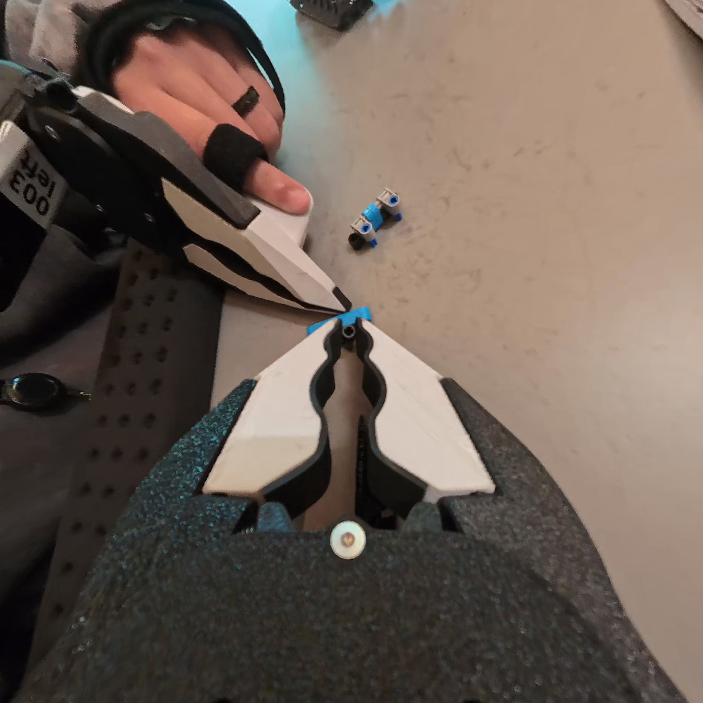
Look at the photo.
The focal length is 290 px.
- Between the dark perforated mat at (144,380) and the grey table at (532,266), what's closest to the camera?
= grey table
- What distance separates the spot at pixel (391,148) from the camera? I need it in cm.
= 19.3
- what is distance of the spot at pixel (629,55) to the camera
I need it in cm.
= 15.0
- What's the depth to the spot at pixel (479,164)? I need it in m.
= 0.167
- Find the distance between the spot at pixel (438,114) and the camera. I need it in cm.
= 18.6
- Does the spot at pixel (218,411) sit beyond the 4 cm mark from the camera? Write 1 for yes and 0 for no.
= 1
